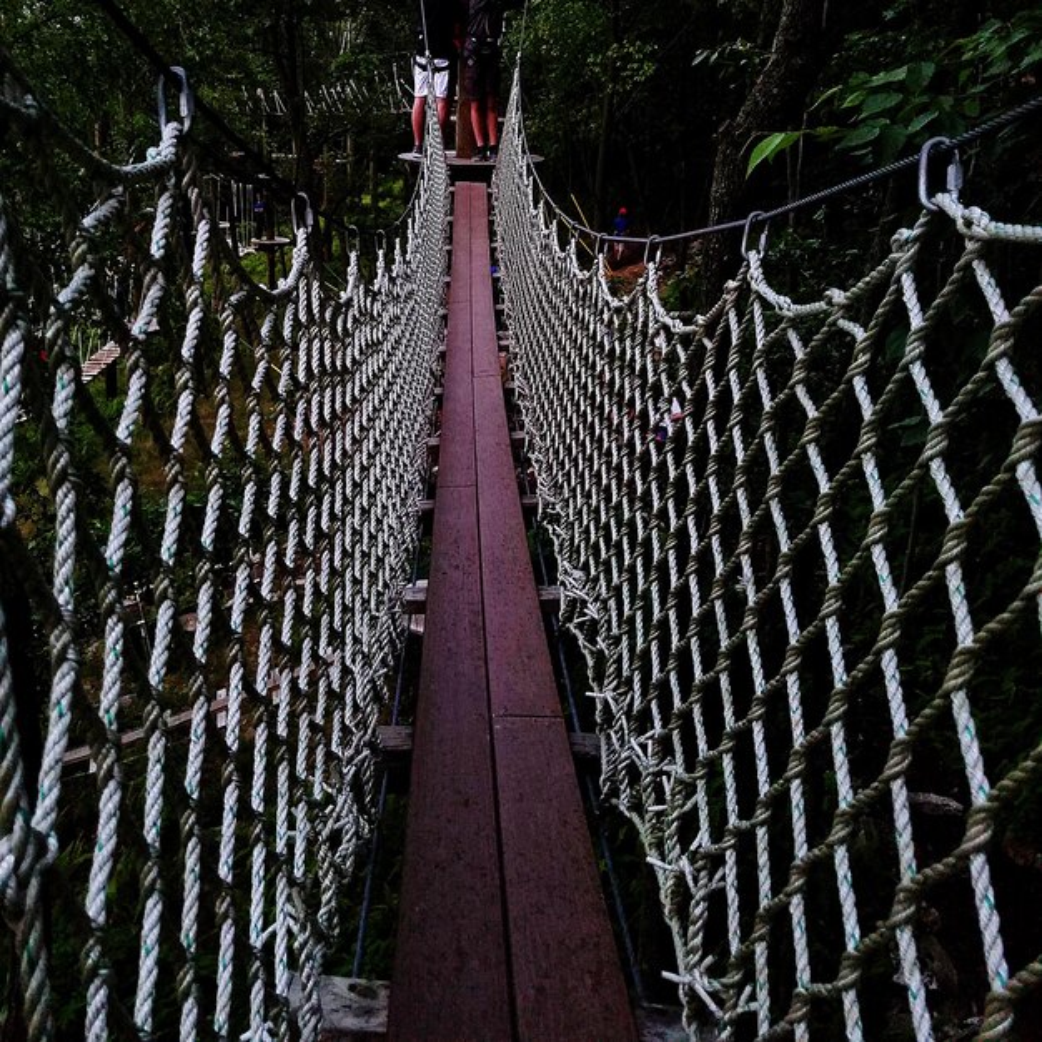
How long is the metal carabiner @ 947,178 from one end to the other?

0.09 m.

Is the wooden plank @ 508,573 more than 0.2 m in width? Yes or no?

No.

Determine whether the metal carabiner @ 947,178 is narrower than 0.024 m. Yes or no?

No.

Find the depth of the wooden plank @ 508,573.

2.80 m.

